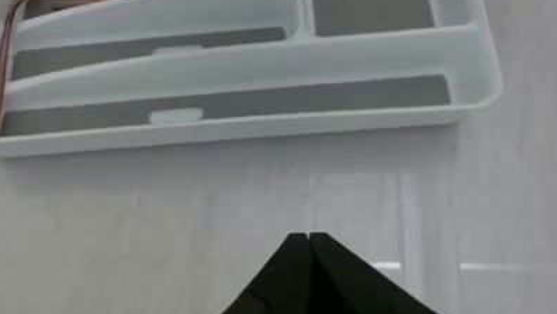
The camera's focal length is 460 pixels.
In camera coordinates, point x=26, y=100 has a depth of 36cm.
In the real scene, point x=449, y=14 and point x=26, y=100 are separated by 34cm, point to point.
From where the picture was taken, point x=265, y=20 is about 37cm away.
